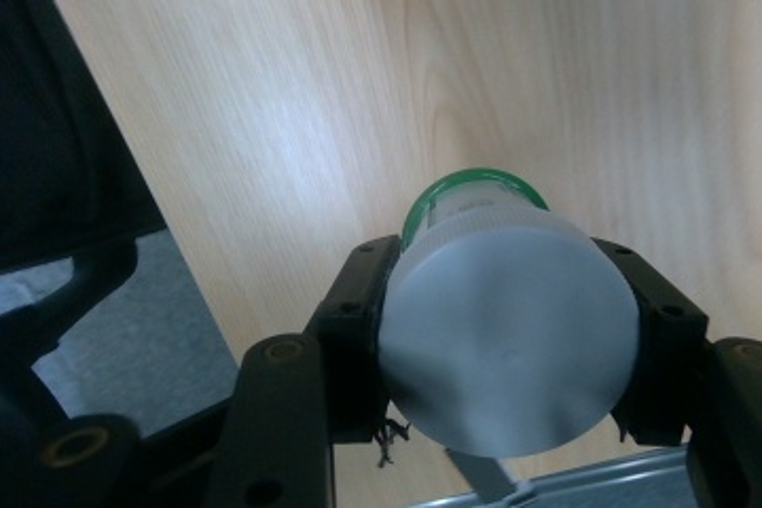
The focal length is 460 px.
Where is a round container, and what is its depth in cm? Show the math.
Position in the image: (509, 343)
Edge pixels: (411, 424), (578, 230)
Span in pixels = sqrt((578 - 411)^2 + (424 - 230)^2) = 256 px
Actual span ≈ 4.4 cm
Depth = focal length * actual span / span in pixels = 460 * 4.4 / 256 = 7.9 cm
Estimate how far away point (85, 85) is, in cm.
20.3
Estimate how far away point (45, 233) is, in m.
0.293
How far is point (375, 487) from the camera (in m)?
0.248
